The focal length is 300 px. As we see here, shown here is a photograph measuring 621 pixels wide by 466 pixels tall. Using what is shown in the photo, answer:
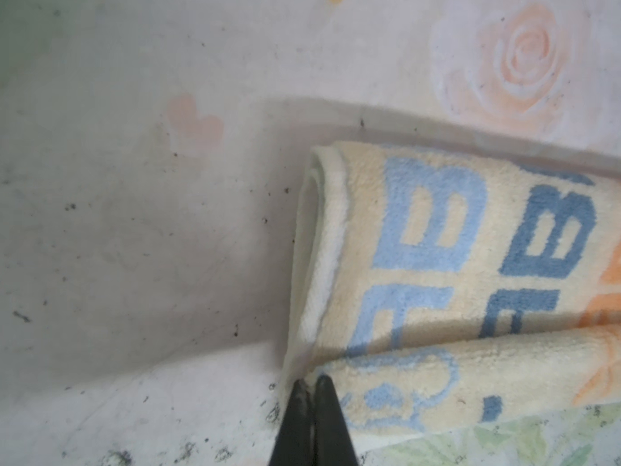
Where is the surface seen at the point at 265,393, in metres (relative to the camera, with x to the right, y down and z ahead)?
(-0.017, 0.058, 0.119)

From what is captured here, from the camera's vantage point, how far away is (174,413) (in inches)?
4.31

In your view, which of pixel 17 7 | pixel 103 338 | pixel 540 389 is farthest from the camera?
pixel 540 389

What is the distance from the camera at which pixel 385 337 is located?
106 mm

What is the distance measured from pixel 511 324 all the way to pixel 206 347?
12.4 cm

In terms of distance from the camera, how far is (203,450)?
117mm

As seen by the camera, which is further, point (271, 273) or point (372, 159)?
point (271, 273)

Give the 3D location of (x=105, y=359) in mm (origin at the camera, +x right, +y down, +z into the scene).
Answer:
(-66, 38, 99)

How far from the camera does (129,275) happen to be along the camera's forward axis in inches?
3.74

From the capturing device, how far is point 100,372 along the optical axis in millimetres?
99

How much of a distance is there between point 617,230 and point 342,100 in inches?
5.11

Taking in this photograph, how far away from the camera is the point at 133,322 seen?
0.323 feet

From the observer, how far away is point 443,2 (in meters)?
0.106

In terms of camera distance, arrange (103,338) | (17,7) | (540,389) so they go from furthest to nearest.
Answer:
(540,389), (103,338), (17,7)

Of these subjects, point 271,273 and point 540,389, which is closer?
point 271,273

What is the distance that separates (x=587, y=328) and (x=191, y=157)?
18.5cm

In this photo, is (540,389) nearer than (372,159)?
No

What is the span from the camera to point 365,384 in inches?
3.93

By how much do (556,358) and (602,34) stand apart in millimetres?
136

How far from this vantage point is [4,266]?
0.085 meters

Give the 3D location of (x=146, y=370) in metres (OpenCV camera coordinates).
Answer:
(-0.055, 0.043, 0.103)

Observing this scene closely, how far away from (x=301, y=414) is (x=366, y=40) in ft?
0.359

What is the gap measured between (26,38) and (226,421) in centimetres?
12.6
